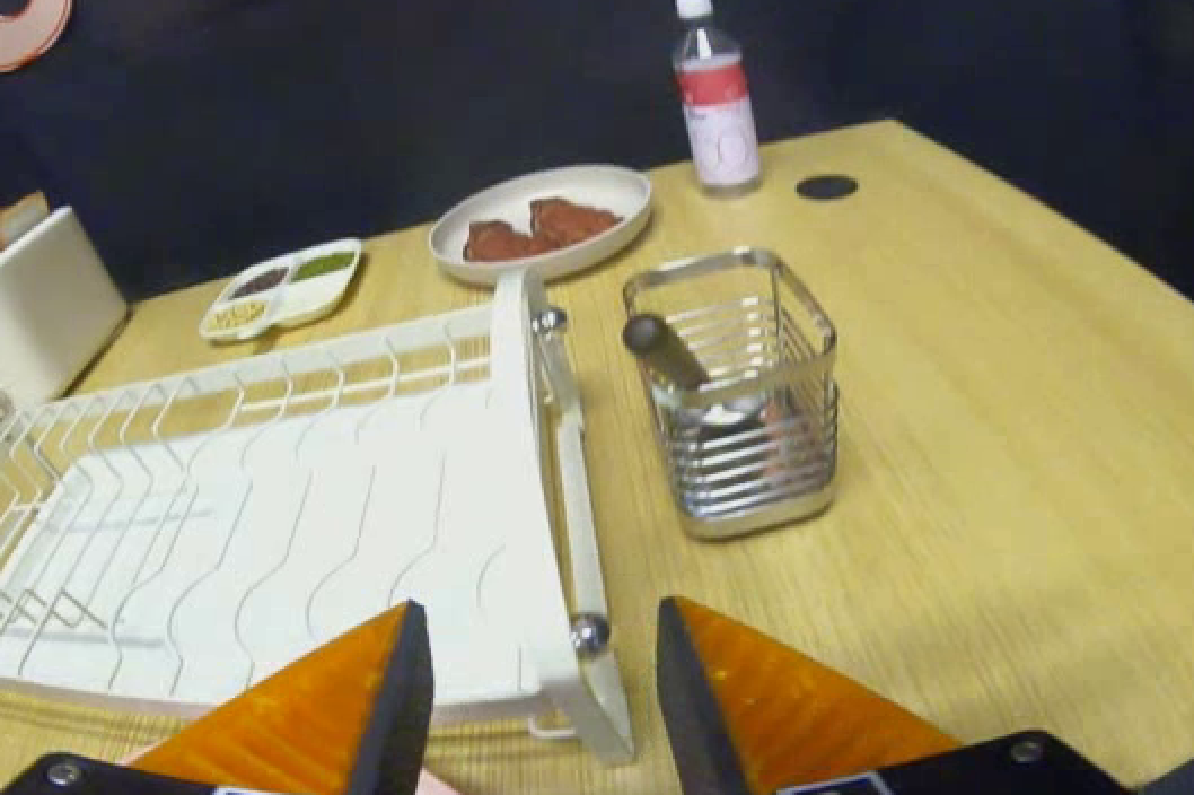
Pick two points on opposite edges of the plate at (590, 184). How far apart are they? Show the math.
True size ≈ 19.1 cm
Opposite edges: (435, 253), (650, 199)
Size in the image = √((650 − 435)² + (253 − 199)²) = 222 px
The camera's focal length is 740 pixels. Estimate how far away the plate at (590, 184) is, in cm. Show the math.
Distance from the camera = focal length × true size ÷ size in the image = 740 × 19.1 ÷ 222 = 63.7 cm
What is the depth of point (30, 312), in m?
0.554
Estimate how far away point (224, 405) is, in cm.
48.9
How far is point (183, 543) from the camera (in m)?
0.359
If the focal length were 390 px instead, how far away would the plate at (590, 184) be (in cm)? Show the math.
Distance from the camera = focal length × true size ÷ size in the image = 390 × 19.1 ÷ 222 = 33.6 cm
